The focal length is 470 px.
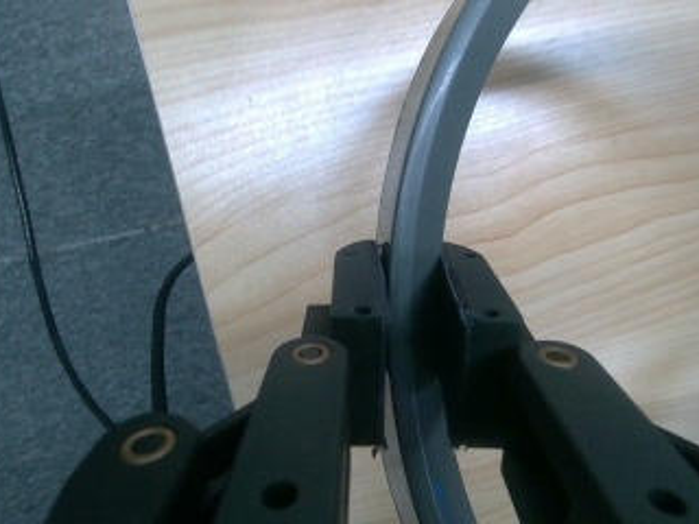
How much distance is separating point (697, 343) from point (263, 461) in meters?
0.236

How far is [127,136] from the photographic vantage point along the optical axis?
2.513ft

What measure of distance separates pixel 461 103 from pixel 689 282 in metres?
0.187

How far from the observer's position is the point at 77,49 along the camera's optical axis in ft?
2.476

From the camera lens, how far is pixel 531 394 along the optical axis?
0.214 ft

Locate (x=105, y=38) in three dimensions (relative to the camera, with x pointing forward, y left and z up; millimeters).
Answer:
(758, 389, 358)

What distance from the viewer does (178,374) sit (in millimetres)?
788

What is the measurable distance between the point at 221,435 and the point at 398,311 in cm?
4.1

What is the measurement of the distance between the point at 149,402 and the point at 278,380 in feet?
2.670

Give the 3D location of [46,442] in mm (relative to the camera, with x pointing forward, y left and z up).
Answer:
(766, 486, -290)

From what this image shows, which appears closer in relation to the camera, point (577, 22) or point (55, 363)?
point (577, 22)

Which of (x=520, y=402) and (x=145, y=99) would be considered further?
(x=145, y=99)

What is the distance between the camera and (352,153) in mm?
190

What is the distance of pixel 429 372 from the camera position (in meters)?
0.093

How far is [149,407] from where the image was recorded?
785 mm

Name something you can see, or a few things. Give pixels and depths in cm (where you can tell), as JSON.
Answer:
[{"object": "ring", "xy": [424, 217]}, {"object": "grey carpet", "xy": [9, 326], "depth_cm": 75.6}]

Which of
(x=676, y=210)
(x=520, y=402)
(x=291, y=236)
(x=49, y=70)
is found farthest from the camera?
(x=49, y=70)

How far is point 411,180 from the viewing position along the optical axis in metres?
0.091
